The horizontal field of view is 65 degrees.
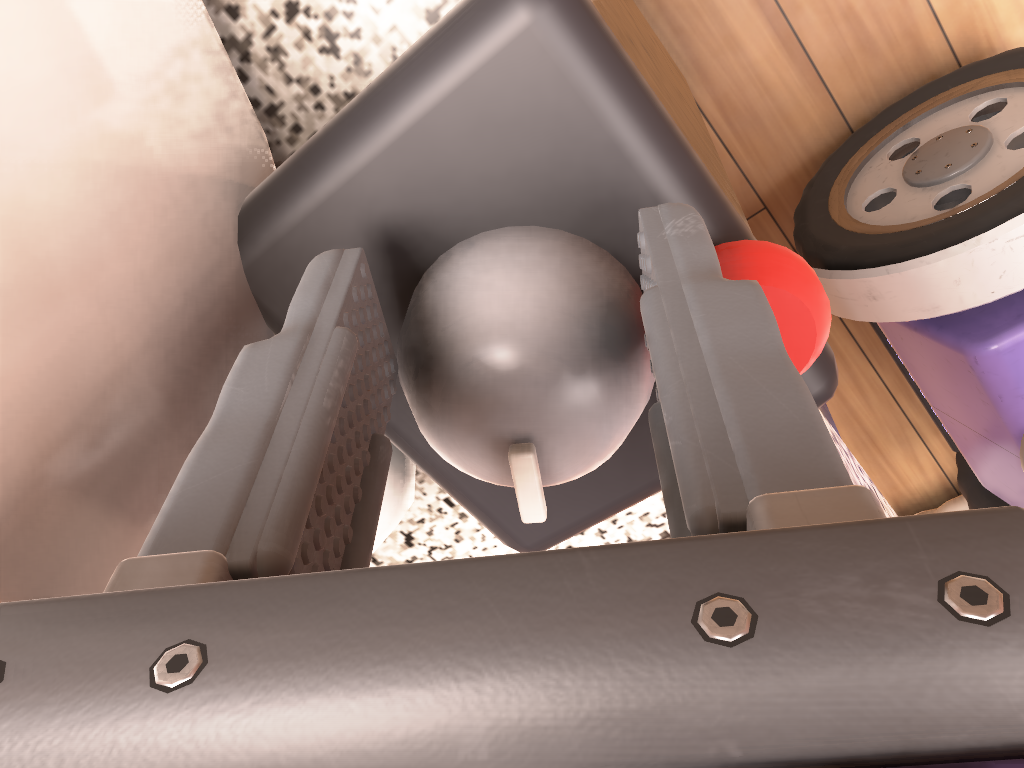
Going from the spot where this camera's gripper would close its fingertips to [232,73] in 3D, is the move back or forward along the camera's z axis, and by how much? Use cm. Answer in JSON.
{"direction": "forward", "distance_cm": 2.2}

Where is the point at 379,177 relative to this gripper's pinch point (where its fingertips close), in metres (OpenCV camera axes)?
(-0.026, -0.023, 0.006)

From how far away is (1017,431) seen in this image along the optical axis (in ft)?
2.578

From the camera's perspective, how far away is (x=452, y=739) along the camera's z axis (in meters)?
0.056

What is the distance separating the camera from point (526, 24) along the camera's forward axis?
0.462ft

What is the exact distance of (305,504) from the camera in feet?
0.318

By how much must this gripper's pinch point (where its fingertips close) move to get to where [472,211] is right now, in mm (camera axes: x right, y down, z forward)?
(-8, -17, 9)

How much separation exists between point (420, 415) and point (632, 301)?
47 mm

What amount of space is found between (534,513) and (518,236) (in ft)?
0.178

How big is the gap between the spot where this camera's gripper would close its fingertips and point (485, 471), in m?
0.036

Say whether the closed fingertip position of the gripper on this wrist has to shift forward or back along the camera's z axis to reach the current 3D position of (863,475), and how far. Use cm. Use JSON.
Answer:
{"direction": "forward", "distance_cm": 12.8}

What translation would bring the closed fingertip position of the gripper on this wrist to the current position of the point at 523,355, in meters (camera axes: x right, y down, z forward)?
(0.002, 0.012, -0.008)

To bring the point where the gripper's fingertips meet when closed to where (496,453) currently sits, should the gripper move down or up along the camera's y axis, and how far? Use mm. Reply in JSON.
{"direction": "down", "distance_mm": 31}

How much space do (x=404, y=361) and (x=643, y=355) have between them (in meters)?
0.047

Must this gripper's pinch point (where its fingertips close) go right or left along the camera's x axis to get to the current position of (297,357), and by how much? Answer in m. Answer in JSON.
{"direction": "left", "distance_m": 0.031}

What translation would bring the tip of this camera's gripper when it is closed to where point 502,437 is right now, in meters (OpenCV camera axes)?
(-0.001, 0.027, 0.000)

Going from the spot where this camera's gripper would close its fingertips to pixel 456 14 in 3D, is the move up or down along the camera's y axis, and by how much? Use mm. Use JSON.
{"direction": "up", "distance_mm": 50}

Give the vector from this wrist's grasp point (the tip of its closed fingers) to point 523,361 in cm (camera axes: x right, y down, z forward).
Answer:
(0.2, 1.3, -0.8)

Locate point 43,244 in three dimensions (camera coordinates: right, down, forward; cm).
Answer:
(-6.9, -2.1, 11.9)

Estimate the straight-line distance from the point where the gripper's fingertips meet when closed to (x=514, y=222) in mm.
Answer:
18
